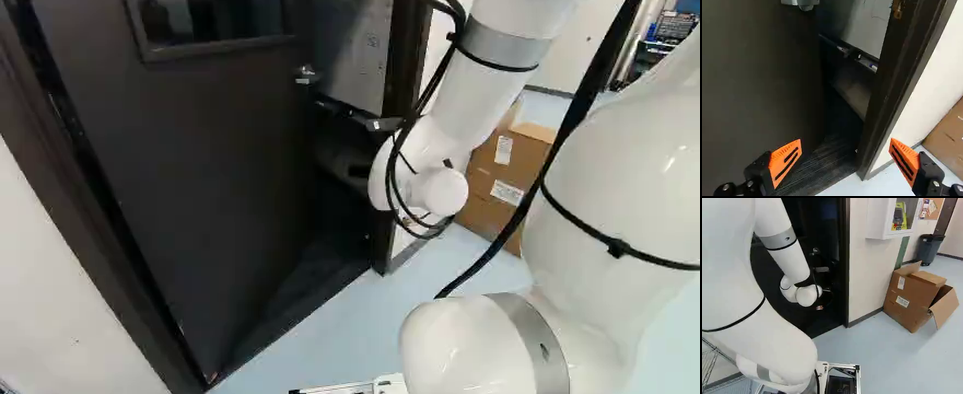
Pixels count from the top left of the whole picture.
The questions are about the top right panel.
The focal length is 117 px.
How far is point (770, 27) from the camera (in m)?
0.416
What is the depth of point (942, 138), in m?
0.951
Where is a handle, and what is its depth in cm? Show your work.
Position in the image: (801, 0)
Opposite edges: (780, 1), (819, 1)
Span in pixels = 819 - 780 = 39 px
True span ≈ 13.9 cm
Depth = focal length · true span / span in pixels = 117 · 13.9 / 39 = 41.7 cm
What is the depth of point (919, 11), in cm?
26.5
